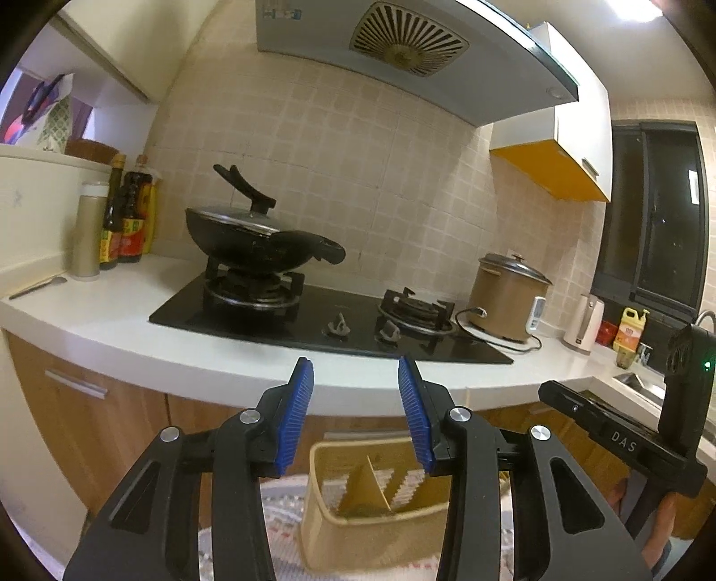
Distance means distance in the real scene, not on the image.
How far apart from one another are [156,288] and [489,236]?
1152 mm

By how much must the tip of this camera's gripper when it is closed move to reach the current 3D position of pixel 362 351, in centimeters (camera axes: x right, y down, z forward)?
(0.8, 5.3, 30.7)

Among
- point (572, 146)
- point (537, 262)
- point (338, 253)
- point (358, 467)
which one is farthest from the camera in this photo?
point (537, 262)

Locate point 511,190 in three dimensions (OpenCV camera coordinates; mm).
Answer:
(679, -470, 1016)

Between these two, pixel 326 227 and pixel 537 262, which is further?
pixel 537 262

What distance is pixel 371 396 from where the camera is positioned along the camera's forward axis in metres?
0.348

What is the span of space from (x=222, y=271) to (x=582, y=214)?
148.8 centimetres

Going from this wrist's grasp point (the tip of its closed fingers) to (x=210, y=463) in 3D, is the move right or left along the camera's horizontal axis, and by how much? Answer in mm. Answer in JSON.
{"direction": "left", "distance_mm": 41}

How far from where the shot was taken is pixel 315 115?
0.744 metres

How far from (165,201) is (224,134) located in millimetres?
284

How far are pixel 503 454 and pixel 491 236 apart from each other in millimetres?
1153

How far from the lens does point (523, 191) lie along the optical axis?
1.037 meters

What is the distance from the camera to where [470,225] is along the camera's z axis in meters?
1.004

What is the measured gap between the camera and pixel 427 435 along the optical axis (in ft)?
0.234

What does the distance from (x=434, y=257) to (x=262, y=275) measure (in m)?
0.663

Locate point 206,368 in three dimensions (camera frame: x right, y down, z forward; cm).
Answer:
(-17.6, 8.4, 27.8)

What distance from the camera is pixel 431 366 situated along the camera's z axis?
45.3cm

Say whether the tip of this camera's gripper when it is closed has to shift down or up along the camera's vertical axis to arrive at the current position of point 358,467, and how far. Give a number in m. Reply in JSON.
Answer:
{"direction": "down", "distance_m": 0.106}

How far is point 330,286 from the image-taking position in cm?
91.8

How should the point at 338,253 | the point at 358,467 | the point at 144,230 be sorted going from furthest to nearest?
the point at 144,230 → the point at 338,253 → the point at 358,467

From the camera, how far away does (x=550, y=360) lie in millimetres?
651

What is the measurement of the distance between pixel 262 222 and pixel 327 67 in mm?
698

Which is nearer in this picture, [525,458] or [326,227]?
[525,458]

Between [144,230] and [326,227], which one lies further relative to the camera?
[326,227]

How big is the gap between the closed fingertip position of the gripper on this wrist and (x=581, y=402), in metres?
0.176

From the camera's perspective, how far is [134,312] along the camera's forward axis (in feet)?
1.078

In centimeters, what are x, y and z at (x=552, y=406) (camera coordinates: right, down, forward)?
(15.6, 8.8, 16.7)
